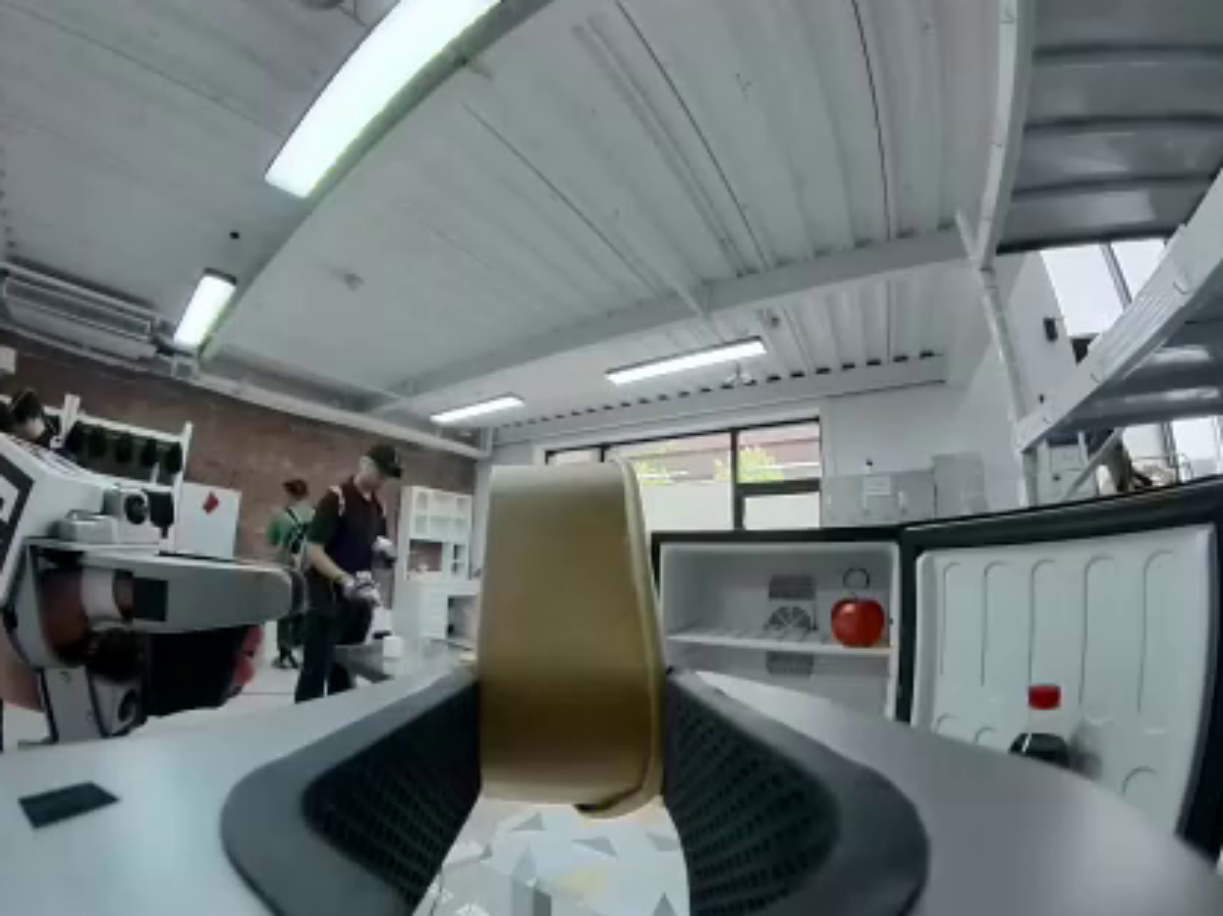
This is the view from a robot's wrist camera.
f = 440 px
I'd like to know the width of the container. Tell me briefly.
Probably around 4.2 centimetres.
How far from the camera would you say the container is? Tell me briefly.
Its depth is about 10.0 centimetres.
